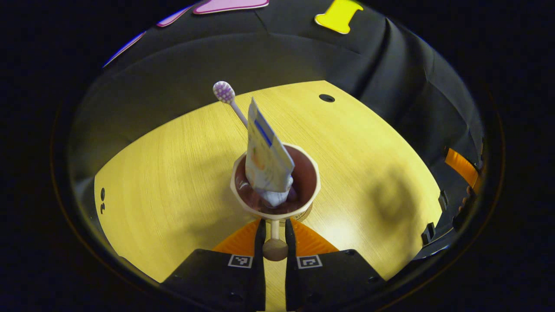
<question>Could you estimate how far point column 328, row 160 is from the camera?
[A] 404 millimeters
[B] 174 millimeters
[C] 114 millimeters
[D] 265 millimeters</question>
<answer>D</answer>
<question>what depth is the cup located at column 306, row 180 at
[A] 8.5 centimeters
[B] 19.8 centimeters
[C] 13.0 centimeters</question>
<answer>C</answer>
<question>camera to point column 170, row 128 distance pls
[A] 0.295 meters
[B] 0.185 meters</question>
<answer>A</answer>
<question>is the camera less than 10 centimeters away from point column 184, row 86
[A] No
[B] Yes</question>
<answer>A</answer>
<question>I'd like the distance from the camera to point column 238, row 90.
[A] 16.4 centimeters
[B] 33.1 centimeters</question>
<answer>B</answer>
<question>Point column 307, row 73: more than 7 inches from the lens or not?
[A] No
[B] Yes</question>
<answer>B</answer>
